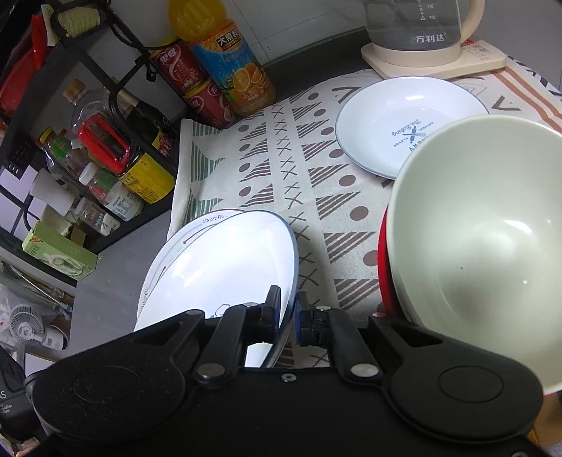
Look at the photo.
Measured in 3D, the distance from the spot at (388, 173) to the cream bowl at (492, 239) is 0.12 m.
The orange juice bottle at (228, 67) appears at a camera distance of 0.34 m.
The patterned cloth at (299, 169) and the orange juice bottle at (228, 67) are 0.21 m apart.
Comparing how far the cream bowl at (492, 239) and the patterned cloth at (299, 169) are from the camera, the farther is the patterned cloth.
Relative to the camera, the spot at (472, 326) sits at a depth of 0.14 m.
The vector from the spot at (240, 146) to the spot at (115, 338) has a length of 0.37 m.
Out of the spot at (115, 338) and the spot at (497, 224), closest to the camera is the spot at (497, 224).
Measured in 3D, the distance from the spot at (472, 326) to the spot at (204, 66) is 0.46 m.
